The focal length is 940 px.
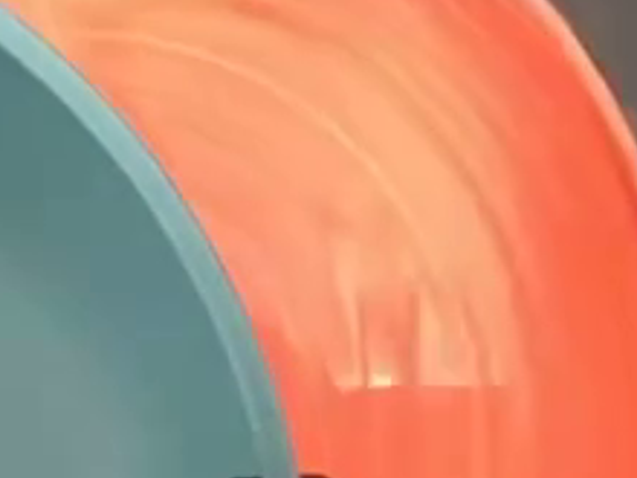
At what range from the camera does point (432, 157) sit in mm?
198

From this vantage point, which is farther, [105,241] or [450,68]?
[450,68]

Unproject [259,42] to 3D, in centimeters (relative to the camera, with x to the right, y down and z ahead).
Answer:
(-1.4, -4.2, 20.6)

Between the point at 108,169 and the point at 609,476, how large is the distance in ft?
0.395

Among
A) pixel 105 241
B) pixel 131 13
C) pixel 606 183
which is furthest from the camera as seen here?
pixel 131 13

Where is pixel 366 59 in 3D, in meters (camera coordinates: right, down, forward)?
(0.009, -0.037, 0.201)

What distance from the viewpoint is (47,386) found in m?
0.129

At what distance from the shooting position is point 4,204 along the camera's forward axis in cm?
12.0

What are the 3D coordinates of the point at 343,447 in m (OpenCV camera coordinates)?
(0.005, 0.044, 0.191)

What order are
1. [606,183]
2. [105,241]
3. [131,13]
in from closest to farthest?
1. [105,241]
2. [606,183]
3. [131,13]

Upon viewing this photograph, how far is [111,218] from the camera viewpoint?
0.359 feet

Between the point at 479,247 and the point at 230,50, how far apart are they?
69mm

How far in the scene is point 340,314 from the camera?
19.8 centimetres

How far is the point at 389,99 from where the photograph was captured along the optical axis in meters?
0.200

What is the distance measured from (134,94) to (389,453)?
0.317ft

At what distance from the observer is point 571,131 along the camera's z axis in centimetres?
18.8

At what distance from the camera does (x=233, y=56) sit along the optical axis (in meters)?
0.207

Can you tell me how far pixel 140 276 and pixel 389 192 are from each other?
95 millimetres

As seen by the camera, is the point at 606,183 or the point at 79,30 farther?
the point at 79,30

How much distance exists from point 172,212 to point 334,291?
0.109 m

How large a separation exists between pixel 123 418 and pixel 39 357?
0.051ft

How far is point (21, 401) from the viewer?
0.130m

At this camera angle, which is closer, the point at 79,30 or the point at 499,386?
the point at 499,386
